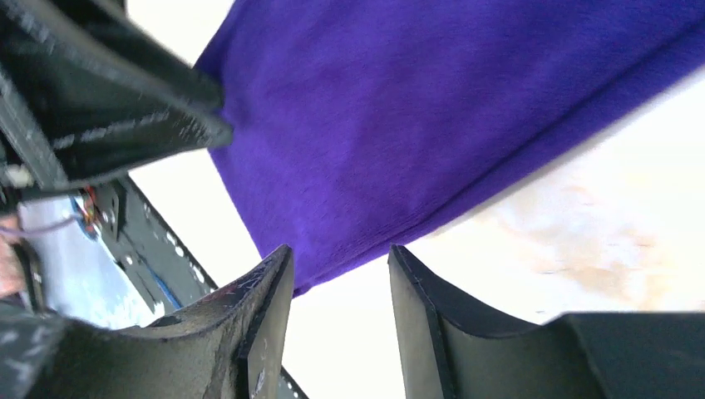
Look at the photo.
Measured from the camera, the closer of pixel (529,177) and pixel (253,302) is pixel (253,302).
The 3D distance between pixel (650,18) and pixel (411,340) comes to 0.115m.
The z-distance from the camera to pixel (90,134) is 0.160m.
As the crow flies, pixel (568,37) to pixel (529,177) is 0.048m.
Between pixel (650,18) and pixel (494,274), the object deeper in the scene is pixel (494,274).
